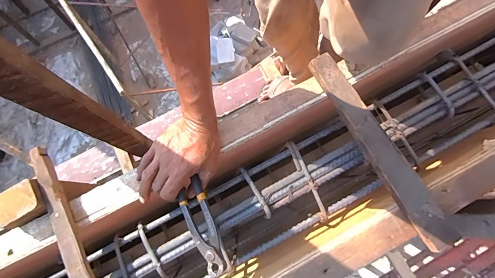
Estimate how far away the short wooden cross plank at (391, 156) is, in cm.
45.4
